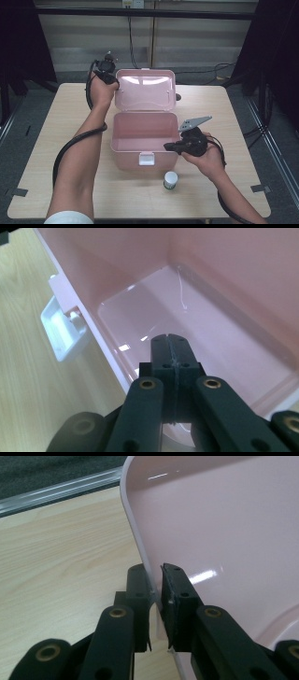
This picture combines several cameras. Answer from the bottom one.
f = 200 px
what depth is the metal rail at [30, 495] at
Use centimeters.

About 99.6 centimeters.

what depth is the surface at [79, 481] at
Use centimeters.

About 104.5 centimeters.

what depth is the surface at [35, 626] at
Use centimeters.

About 23.2 centimeters.

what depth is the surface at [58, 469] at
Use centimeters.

About 106.2 centimeters.

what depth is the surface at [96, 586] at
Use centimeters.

About 25.6 centimeters.

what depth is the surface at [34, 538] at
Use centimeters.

About 26.7 centimeters.

